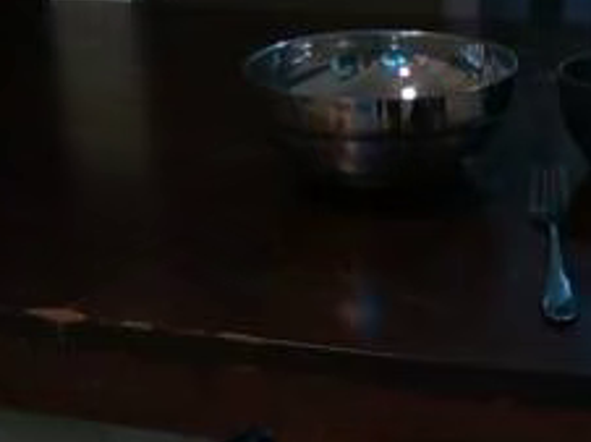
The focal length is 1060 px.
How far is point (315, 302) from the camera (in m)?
0.506
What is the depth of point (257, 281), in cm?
52.5
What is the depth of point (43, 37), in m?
0.972
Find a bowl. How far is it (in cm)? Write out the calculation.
Location: (377, 108)
Opposite edges: (270, 108), (506, 108)
Size in pixels = 506 − 270 = 236 px
Real size ≈ 13.1 cm
Depth = focal length × real size / size in pixels = 1060 × 13.1 / 236 = 58.8 cm
